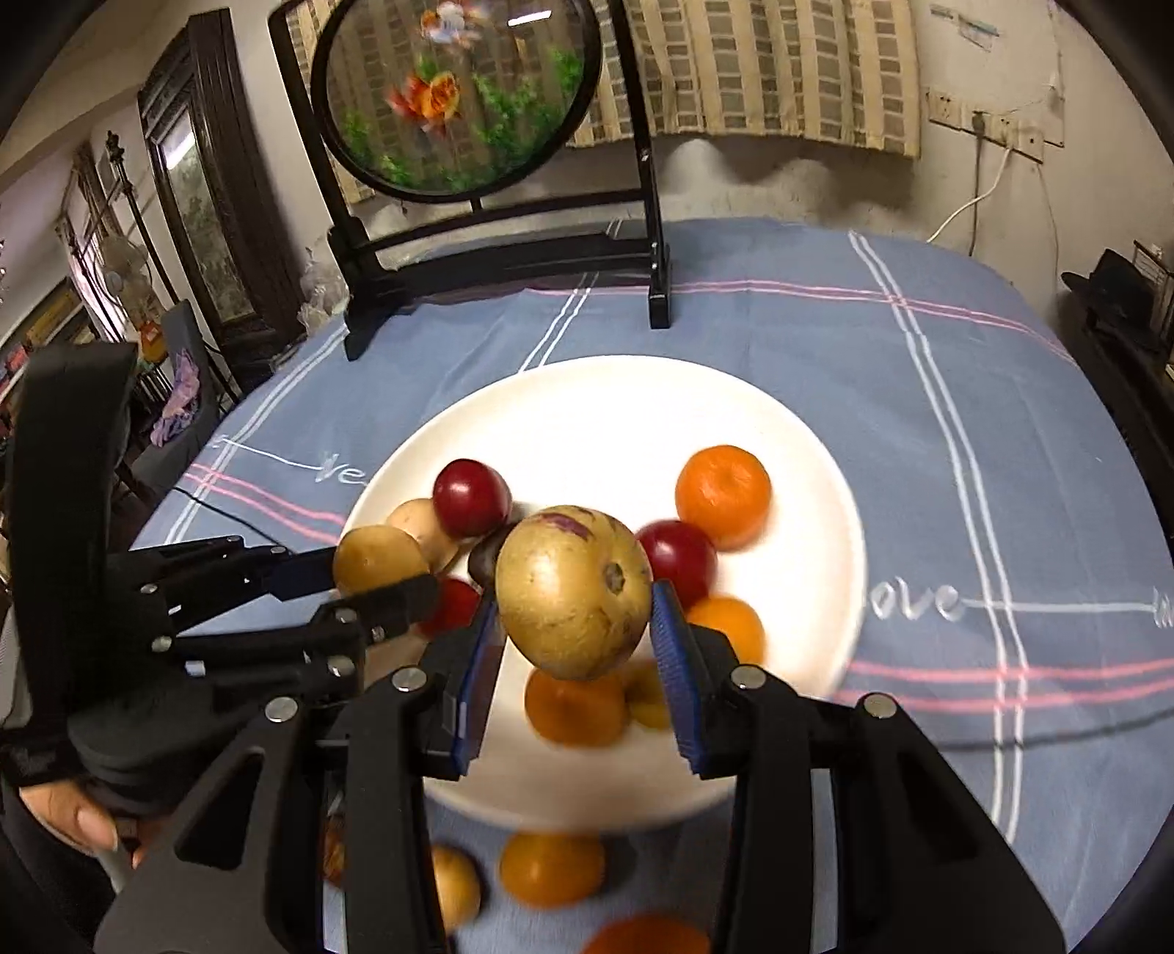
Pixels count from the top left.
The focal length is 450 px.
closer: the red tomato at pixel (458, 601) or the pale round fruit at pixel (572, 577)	The pale round fruit.
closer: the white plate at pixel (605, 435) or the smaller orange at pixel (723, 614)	The smaller orange.
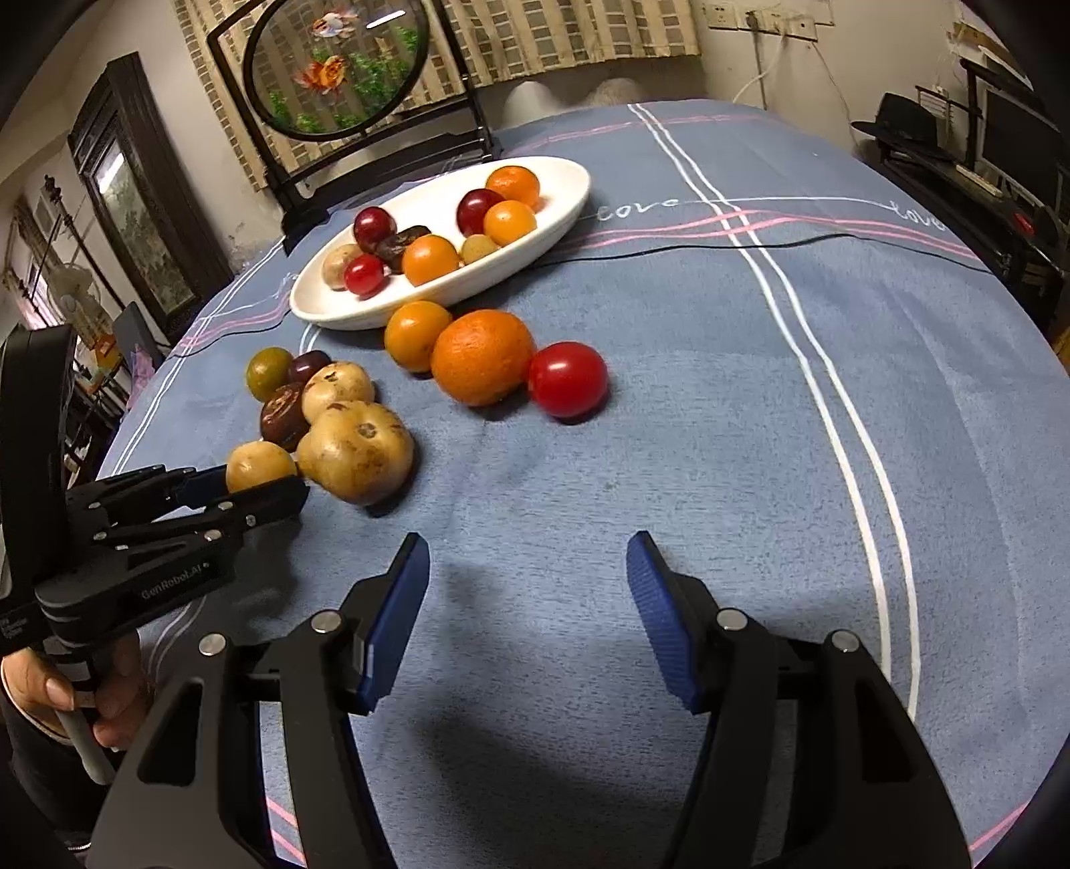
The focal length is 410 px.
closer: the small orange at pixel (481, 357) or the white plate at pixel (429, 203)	The small orange.
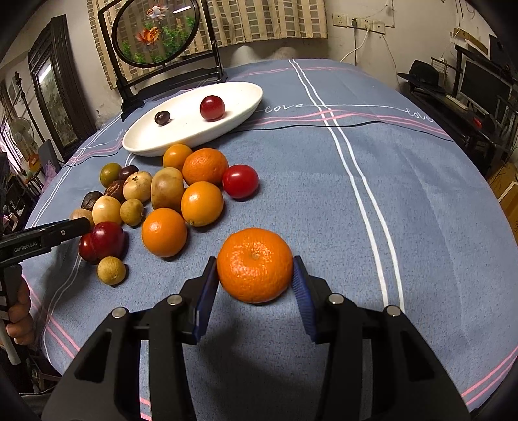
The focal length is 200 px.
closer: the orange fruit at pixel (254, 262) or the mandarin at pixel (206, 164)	The orange fruit.
